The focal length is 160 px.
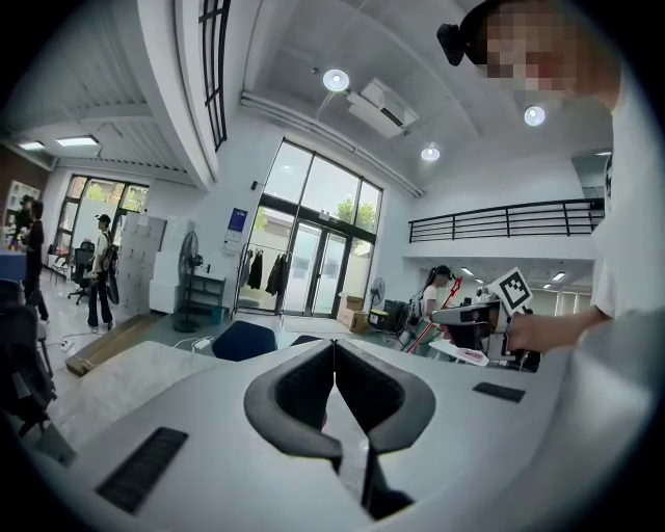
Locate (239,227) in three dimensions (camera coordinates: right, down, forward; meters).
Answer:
(-2.341, -0.950, 3.436)

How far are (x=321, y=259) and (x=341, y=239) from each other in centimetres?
102.0

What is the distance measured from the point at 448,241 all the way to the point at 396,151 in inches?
167.20

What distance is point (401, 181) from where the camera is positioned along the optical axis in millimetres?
5851

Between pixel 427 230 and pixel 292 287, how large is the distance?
222.92 inches

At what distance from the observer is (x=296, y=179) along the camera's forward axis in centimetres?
447.0

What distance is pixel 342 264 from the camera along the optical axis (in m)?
5.393

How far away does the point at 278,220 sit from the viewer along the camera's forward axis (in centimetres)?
426.9

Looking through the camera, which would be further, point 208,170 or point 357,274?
point 357,274

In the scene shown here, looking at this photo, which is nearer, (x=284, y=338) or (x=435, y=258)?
(x=284, y=338)

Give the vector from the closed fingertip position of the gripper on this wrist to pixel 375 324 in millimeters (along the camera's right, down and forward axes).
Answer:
(1273, 1825, 4629)

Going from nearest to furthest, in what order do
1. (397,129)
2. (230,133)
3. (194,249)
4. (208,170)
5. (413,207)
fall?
(194,249), (208,170), (230,133), (397,129), (413,207)

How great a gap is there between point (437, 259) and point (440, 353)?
5.249 metres

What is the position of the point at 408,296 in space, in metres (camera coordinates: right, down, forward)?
(3.374, 1.420, 6.755)

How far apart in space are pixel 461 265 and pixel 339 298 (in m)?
5.237

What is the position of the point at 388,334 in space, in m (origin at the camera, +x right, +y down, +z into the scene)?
(1.769, 2.296, 4.882)

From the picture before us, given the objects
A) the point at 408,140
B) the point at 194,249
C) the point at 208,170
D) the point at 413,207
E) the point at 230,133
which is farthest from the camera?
the point at 413,207

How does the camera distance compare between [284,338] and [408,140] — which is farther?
[408,140]

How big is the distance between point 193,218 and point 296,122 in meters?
3.949

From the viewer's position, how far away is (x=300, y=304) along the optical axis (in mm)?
4710

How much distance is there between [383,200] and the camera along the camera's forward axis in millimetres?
6039

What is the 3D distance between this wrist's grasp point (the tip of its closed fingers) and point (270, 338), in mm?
1116

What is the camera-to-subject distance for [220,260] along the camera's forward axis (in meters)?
3.246

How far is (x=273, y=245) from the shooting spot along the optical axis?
13.846ft

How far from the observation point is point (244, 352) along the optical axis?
0.913 m

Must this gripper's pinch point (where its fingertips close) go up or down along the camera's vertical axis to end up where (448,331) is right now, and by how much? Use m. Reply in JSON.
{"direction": "down", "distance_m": 0.085}

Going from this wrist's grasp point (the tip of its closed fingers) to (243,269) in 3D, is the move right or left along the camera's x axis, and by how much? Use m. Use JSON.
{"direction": "left", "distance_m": 2.067}
